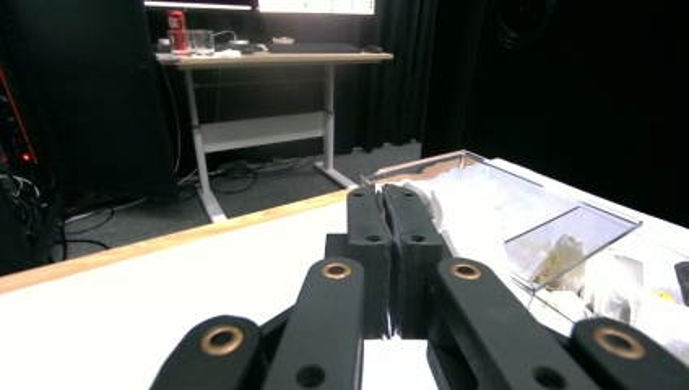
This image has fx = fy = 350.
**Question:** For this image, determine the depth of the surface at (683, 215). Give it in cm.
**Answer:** about 100.8 centimetres

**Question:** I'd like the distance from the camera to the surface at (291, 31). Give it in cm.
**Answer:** about 185.5 centimetres

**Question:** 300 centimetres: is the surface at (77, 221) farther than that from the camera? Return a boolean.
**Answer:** false

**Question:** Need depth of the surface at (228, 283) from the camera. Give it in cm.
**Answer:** about 36.7 centimetres

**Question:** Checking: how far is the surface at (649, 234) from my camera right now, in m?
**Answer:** about 0.478 metres

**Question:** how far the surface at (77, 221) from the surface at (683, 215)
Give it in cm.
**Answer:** about 227.0 centimetres

